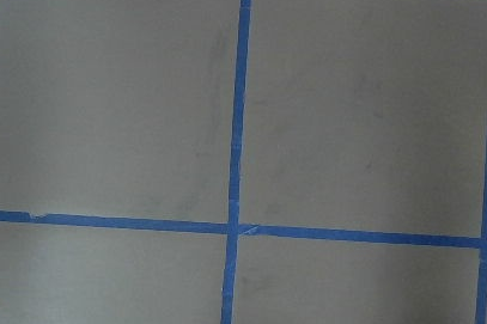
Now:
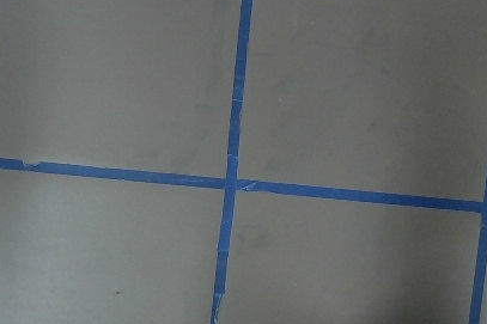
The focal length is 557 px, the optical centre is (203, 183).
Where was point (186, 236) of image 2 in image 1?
[190, 281]
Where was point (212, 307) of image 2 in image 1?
out of view
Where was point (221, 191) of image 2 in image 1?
[224, 236]
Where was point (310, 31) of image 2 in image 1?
[304, 79]
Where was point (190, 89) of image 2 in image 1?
[190, 138]
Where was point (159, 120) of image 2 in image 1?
[161, 169]
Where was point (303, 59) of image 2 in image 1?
[298, 105]
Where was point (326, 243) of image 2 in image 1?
[328, 283]
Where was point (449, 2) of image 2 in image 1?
[437, 47]
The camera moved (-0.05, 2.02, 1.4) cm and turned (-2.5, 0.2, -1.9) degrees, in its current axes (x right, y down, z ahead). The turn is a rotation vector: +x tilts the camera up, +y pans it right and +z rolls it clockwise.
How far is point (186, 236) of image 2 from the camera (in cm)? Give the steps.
Match in image 1: (190, 281)
Lens distortion: small
Corrected for the turn = (190, 281) rotated by (2.5, -0.2, 1.9) degrees = (185, 256)
Disparity in y = 256 − 236 = 20 px
Pixels from centre = 256 − 183 = 73 px
Depth = (focal length × move down − pixels from centre × move ahead) / disparity = (557 × 2.02 − 73 × 1.4) / 20 = (1125.14 − 102.2) / 20 = 1022.94 / 20 = 51.1 cm
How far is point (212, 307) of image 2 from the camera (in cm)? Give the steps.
Match in image 1: out of view, so can't triangulate
Depth by eye ≈ 51.3 cm
